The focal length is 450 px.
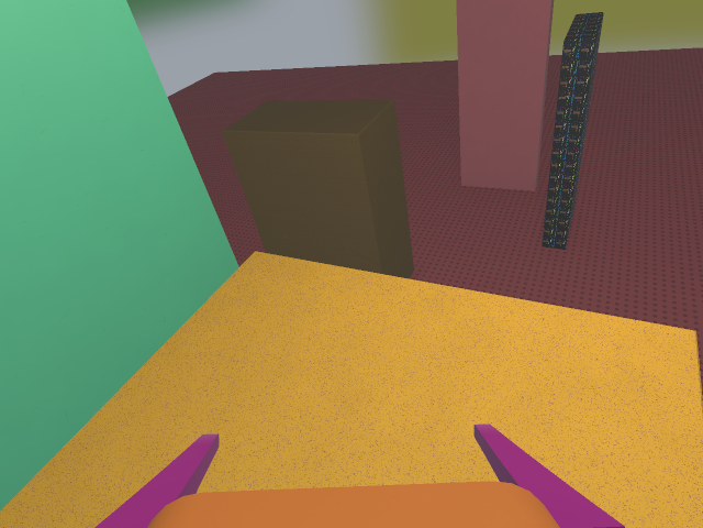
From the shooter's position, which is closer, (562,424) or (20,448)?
(562,424)

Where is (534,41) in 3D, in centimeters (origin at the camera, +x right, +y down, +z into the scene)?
(78.9, -95.9, 192.6)

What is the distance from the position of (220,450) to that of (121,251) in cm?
34.1

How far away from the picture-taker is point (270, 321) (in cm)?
67.2

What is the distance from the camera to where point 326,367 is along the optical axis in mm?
584

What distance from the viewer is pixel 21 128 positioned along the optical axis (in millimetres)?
531

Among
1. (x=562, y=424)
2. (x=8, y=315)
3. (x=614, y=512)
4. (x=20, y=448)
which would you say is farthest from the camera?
(x=20, y=448)

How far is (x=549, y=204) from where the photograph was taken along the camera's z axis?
185.2 centimetres

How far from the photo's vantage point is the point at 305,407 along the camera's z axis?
0.54 m

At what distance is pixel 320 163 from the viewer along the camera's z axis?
149.7 centimetres

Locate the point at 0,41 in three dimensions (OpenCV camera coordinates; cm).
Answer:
(-39.3, -24.9, 50.0)

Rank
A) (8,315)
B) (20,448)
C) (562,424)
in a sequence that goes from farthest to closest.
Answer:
1. (20,448)
2. (8,315)
3. (562,424)

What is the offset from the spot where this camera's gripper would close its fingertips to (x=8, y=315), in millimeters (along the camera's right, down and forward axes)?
(-421, 1, 389)

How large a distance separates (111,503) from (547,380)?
19.91 inches

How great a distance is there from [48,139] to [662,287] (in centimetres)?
194.3

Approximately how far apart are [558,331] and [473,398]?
5.88 inches

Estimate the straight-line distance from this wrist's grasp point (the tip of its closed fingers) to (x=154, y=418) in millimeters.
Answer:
497

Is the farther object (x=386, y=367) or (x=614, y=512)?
(x=386, y=367)

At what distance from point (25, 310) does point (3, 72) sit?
0.28 m

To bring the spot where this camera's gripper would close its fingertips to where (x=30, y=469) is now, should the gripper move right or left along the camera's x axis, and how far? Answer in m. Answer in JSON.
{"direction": "left", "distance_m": 0.432}

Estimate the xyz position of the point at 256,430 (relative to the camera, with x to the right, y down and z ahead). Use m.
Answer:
(-0.113, 0.197, 0.529)

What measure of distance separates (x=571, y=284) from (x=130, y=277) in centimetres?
164.5

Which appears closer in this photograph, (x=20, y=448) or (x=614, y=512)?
(x=614, y=512)

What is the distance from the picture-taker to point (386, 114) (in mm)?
1511

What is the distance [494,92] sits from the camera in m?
2.13

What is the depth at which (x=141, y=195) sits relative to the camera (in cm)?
68.6
